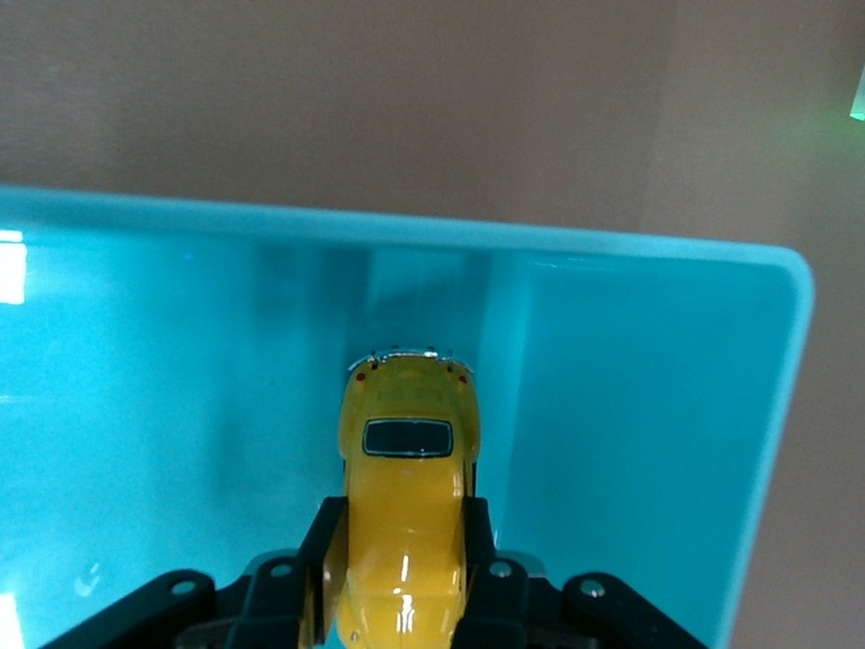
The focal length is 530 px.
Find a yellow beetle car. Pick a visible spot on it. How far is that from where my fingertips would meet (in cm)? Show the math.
Where the fingertips would meet: at (403, 528), depth ≈ 16.4 cm
Yellow beetle car: at (410, 422), depth ≈ 14.9 cm
Forward = object depth - fingertip depth = 14.9 - 16.4 = -1.5 cm
Right of the fingertips ≈ 0.3 cm
Down from the fingertips ≈ -3.6 cm
Total distance = sqrt(forward^2 + right^2 + down^2) = sqrt((-1.5)^2 + 0.3^2 + (-3.6)^2) = 3.9 cm
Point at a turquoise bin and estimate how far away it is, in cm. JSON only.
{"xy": [181, 337], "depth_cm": 16.3}
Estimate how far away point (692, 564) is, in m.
0.185
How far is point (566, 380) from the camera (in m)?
0.202
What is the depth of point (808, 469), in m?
0.314
